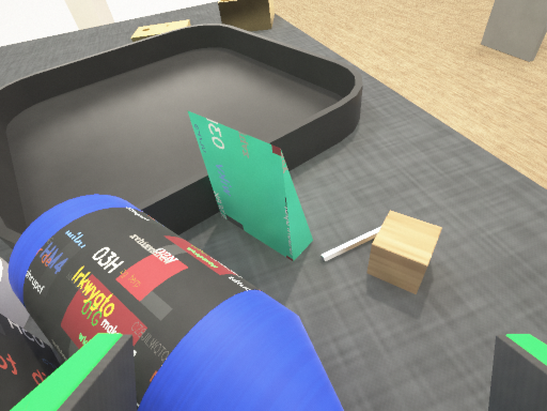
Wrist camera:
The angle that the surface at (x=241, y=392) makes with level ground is 30 degrees.
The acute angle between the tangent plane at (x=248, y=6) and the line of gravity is 0 degrees.
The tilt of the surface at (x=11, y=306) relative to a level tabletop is 90 degrees.
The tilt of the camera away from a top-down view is 46 degrees.
